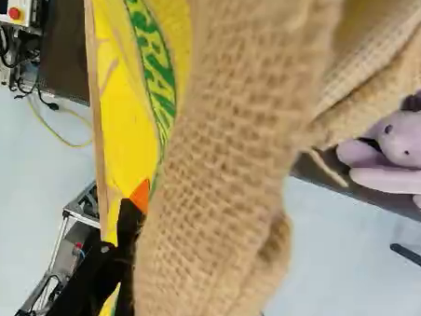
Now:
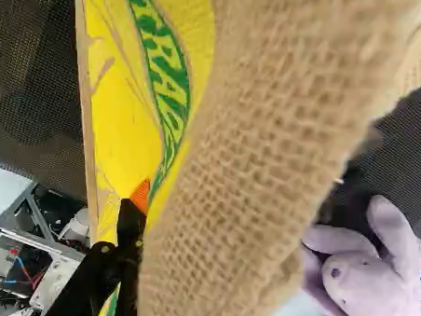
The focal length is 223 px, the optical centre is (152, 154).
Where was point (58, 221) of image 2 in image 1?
hidden
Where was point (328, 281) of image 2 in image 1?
[382, 141]
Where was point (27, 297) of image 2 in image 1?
hidden
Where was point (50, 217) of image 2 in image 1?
hidden
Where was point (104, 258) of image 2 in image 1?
on the gripper
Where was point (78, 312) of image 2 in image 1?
on the gripper
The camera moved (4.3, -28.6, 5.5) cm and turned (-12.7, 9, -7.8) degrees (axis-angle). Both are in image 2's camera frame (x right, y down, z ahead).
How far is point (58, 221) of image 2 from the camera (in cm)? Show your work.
In image 1: hidden, so can't triangulate
Depth ≈ 73.1 cm
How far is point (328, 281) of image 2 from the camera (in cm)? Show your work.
In image 1: (382, 141)
Lens distortion: too large to triangulate
Depth ≈ 38.5 cm
